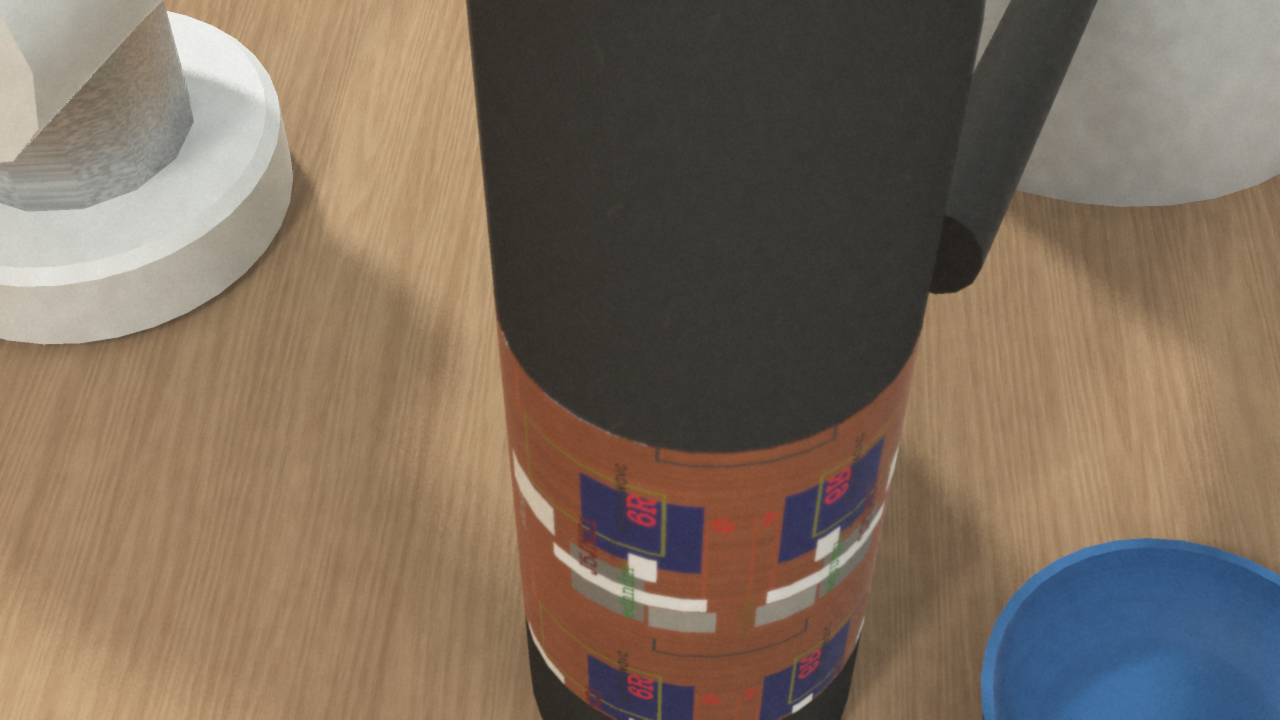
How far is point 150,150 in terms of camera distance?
1.743ft

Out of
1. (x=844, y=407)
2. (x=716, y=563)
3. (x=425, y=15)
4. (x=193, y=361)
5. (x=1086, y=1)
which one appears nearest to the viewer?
(x=844, y=407)

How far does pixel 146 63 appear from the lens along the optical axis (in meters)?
0.512

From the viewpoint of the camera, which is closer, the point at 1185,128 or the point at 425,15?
the point at 1185,128

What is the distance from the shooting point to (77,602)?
480 mm

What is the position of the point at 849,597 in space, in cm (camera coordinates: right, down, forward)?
(4.8, 5.4, 39.1)

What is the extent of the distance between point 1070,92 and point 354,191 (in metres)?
0.240

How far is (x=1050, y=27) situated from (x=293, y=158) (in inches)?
10.73

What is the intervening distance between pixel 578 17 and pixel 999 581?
27.5 centimetres

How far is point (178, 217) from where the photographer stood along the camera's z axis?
20.74 inches

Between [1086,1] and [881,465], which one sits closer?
[881,465]

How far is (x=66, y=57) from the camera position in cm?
45.8

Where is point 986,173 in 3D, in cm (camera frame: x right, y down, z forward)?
(7.9, -4.3, 39.0)

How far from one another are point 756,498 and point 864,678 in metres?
0.149

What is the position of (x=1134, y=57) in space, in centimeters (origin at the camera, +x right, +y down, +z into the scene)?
(15.3, -9.4, 52.8)

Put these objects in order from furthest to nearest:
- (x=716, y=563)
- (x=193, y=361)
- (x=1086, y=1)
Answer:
(x=193, y=361) > (x=1086, y=1) > (x=716, y=563)

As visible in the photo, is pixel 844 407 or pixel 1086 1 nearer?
pixel 844 407

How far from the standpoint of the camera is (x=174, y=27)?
584 mm

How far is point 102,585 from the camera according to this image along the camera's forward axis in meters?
0.483

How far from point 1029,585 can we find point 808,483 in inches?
5.50

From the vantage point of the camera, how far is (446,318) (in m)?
0.547

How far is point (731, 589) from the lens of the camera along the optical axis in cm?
35.9

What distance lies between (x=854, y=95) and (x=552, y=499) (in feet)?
0.423
